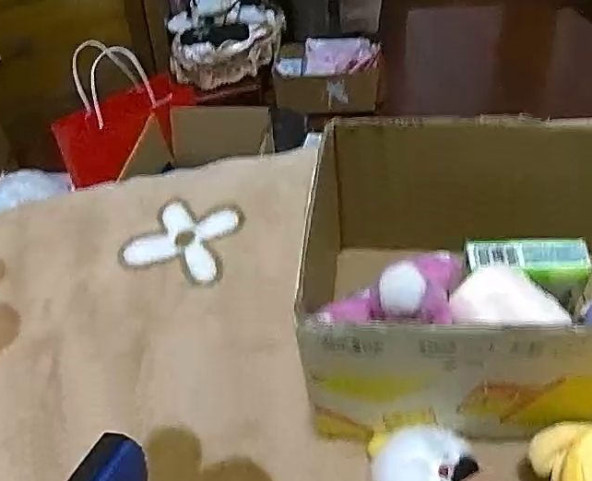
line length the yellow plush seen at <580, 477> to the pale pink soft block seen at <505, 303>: 9.1 centimetres.
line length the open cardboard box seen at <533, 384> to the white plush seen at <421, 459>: 6.4 centimetres.
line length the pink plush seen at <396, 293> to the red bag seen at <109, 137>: 72.4 centimetres.
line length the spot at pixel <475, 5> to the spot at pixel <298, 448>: 195.4 centimetres.
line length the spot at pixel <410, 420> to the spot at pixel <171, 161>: 73.8 centimetres.
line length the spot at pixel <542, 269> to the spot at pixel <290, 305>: 16.3 centimetres.
